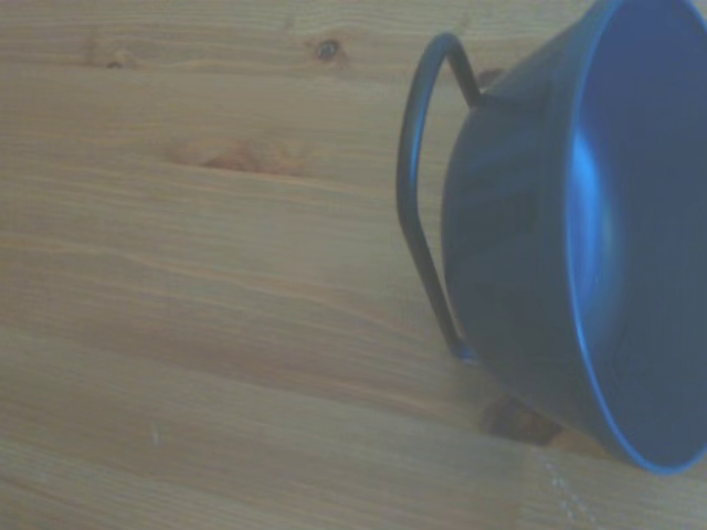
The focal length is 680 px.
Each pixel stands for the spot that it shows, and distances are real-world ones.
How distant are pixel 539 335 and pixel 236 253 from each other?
174 mm

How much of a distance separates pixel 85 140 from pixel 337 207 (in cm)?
13.8

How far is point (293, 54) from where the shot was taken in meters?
0.315

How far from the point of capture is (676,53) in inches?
8.31

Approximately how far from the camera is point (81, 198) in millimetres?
330

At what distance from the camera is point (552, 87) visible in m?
0.151

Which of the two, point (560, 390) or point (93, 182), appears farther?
point (93, 182)

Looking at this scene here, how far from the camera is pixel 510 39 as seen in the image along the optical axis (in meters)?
0.286

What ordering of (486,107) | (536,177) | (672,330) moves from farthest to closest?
(672,330), (486,107), (536,177)

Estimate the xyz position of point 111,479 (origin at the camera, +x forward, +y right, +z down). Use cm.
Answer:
(29.2, -10.2, 9.0)

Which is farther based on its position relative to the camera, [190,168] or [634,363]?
[190,168]

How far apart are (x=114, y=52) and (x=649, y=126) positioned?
10.02 inches

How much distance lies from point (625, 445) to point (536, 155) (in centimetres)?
7.0

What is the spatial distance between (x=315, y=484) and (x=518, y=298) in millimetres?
144

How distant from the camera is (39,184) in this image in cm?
33.9

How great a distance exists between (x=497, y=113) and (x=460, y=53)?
0.018m

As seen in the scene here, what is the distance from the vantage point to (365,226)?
11.25 inches

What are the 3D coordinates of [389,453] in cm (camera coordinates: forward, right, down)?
(26.2, 1.4, 7.1)

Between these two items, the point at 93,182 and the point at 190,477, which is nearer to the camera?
the point at 190,477

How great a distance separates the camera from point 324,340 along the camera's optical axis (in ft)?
0.916

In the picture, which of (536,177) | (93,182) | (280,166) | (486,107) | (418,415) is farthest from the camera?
(93,182)

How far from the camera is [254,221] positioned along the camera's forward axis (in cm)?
30.1

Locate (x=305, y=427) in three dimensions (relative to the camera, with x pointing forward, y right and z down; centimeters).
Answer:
(27.3, -1.9, 6.4)
